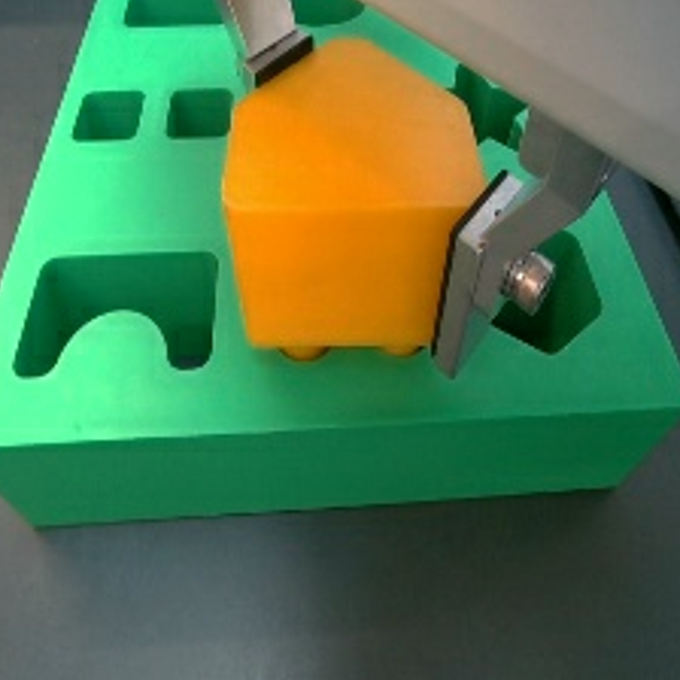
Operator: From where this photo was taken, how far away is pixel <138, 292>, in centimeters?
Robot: 18.2
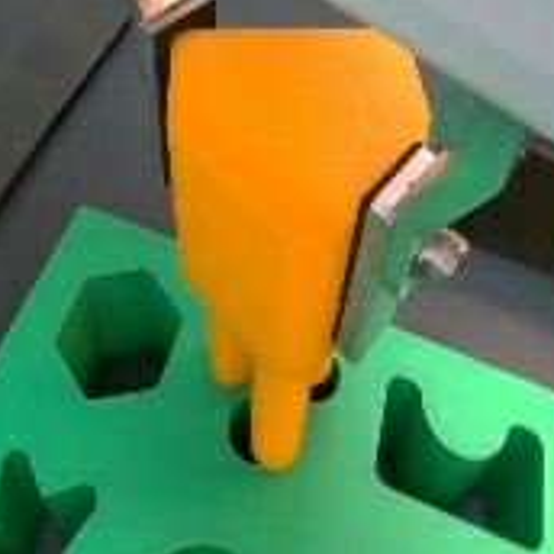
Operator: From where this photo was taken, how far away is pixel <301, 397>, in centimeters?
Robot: 15.9
